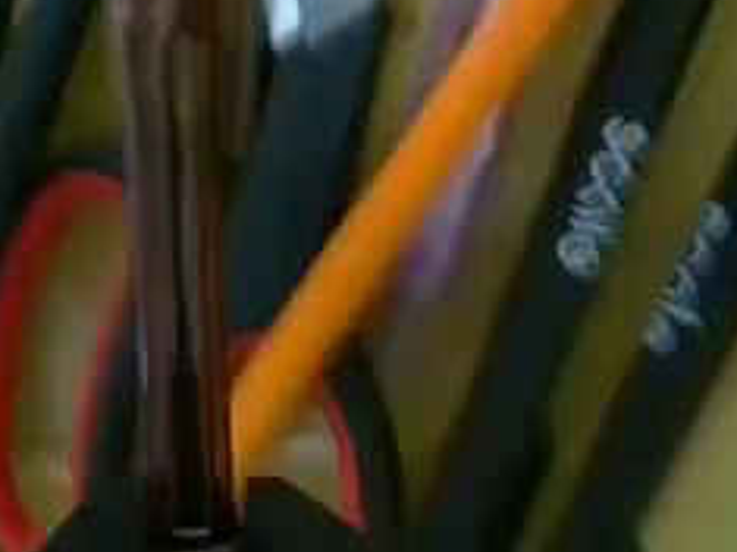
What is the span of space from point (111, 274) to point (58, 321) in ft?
0.040

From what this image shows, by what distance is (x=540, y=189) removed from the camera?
0.463 ft

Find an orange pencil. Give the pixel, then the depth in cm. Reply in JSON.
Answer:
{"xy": [424, 148], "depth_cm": 12.5}

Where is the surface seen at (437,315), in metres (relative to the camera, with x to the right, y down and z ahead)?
(0.009, 0.006, 0.147)

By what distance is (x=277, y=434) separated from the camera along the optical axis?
0.435 feet

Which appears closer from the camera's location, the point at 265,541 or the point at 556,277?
the point at 265,541

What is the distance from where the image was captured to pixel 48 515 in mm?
159

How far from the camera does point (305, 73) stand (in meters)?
0.138

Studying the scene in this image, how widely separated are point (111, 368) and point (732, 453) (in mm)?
84

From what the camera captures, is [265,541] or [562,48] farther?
[562,48]

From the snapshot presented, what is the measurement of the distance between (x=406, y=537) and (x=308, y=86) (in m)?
0.062

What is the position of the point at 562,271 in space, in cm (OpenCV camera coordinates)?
(2.3, 0.0, 13.4)

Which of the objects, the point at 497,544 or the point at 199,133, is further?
the point at 497,544

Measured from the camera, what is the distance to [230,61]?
9.7 cm

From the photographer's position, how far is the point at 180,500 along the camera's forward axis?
0.094 meters

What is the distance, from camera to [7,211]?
144 mm

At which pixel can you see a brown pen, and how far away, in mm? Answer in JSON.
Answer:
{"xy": [161, 86], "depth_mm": 91}

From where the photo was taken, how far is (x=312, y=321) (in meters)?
0.129
